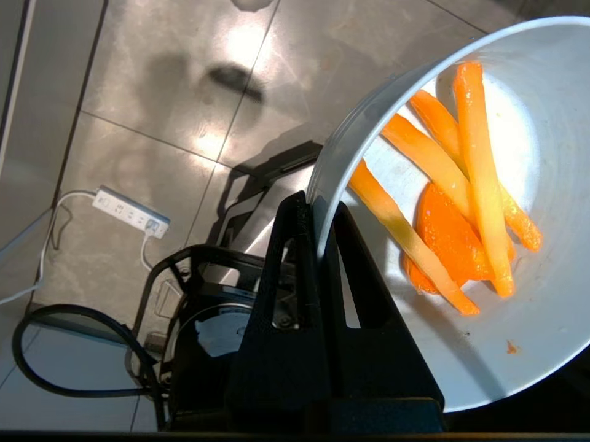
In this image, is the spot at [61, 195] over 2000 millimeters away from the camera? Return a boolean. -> false
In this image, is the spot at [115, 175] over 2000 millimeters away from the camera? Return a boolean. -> false
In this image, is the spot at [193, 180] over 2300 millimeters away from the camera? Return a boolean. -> false
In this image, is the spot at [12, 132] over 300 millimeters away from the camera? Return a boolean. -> true
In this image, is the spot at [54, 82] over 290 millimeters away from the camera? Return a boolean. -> true
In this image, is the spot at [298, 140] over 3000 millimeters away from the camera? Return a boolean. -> false
